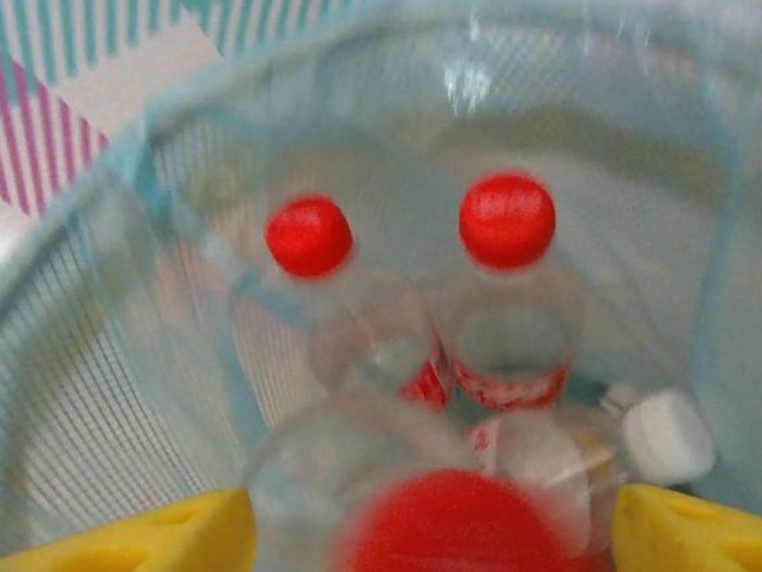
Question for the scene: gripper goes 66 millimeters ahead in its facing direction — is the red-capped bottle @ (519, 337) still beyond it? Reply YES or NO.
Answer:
YES
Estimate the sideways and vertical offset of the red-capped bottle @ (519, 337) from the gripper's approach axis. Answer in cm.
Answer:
right: 3.5 centimeters, then down: 2.4 centimeters
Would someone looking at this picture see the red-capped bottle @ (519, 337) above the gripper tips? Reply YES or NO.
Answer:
YES
